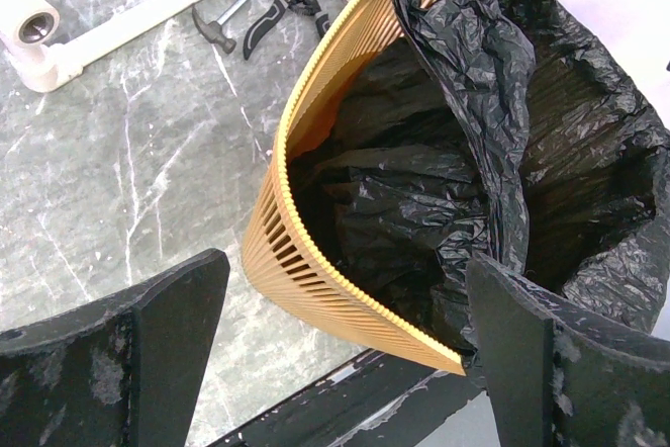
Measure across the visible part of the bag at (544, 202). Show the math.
Real span ≈ 24.2 cm
Edges: (365, 68), (664, 292)
Span in pixels = √((664 − 365)² + (292 − 68)²) = 374 px
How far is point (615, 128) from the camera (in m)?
0.316
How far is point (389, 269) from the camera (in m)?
0.257
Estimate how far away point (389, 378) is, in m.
0.501
